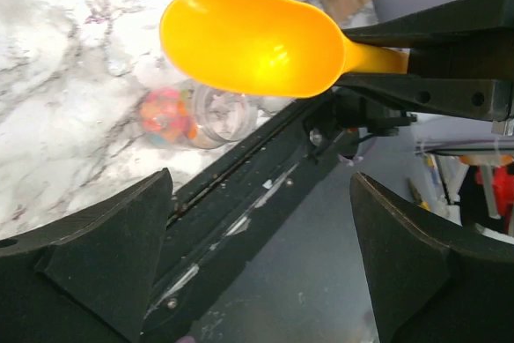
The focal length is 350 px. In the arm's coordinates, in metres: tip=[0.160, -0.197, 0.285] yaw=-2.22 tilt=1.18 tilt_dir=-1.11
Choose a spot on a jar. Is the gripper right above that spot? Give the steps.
Jar: at (195, 114)
Going straight down, the gripper lands at: (62, 174)
Error right in the image ≈ 0.152 m
Error up in the image ≈ 0.078 m
Image right, in the arm's axes = (cos(yaw), sin(yaw)) = (cos(-2.22), sin(-2.22)) = (-0.605, -0.797)
Image up, in the arm's axes = (-sin(yaw), cos(yaw)) = (0.797, -0.605)
Move = error right × image right + error up × image up = 0.152 × (-0.605, -0.797) + 0.078 × (0.797, -0.605) = (-0.030, -0.168) m
New position = tip + move = (0.160, -0.197) + (-0.030, -0.168) = (0.130, -0.365) m
Distance to move = √((-0.030)² + (-0.168)²) = 0.171 m
Lined up (within 0.02 m)? 0.171 ≥ 0.02, so no
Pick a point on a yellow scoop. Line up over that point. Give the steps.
Yellow scoop: at (242, 39)
Going straight down, the gripper lands at: (62, 174)
Error right in the image ≈ 0.028 m
Error up in the image ≈ 0.083 m
Image right, in the arm's axes = (cos(yaw), sin(yaw)) = (cos(-2.22), sin(-2.22)) = (-0.605, -0.797)
Image up, in the arm's axes = (-sin(yaw), cos(yaw)) = (0.797, -0.605)
Move = error right × image right + error up × image up = 0.028 × (-0.605, -0.797) + 0.083 × (0.797, -0.605) = (0.049, -0.073) m
New position = tip + move = (0.160, -0.197) + (0.049, -0.073) = (0.209, -0.270) m
Distance to move = √(0.049² + (-0.073)²) = 0.088 m
Lined up already (within 0.02 m)? 0.088 ≥ 0.02, so no
